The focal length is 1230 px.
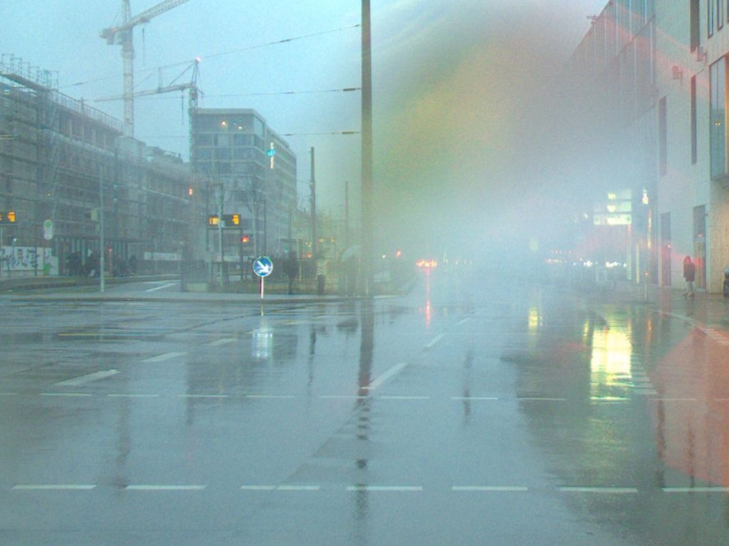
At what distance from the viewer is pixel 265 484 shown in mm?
8122

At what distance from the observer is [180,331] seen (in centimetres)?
3958

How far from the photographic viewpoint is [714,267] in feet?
163

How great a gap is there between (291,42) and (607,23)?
16.5 m

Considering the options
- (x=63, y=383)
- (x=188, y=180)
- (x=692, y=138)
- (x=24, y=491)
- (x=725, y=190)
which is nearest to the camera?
(x=24, y=491)

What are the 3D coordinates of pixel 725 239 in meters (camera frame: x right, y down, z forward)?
(14.94, -1.33, 49.60)

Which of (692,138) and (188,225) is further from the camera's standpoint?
(692,138)

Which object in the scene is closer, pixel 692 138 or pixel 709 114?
pixel 709 114

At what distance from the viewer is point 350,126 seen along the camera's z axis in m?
39.8

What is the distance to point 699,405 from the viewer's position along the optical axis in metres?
51.1

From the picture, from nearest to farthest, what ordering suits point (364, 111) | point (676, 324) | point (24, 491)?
point (24, 491), point (364, 111), point (676, 324)

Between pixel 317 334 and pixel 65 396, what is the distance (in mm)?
27063

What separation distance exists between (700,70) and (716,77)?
2.42m

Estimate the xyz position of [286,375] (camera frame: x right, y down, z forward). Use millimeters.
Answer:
(-2442, 3124, 39842)

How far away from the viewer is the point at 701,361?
181 feet

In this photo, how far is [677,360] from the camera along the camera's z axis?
2172 inches

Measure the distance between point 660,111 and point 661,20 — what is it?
436 centimetres

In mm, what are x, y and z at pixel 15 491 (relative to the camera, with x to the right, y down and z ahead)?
(-2155, 1300, 8003)

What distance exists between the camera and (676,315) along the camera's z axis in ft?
181

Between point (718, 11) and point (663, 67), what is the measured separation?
1129 centimetres

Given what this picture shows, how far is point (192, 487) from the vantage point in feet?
26.4

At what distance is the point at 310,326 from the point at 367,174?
7.96 meters

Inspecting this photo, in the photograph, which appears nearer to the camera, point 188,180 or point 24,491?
point 24,491
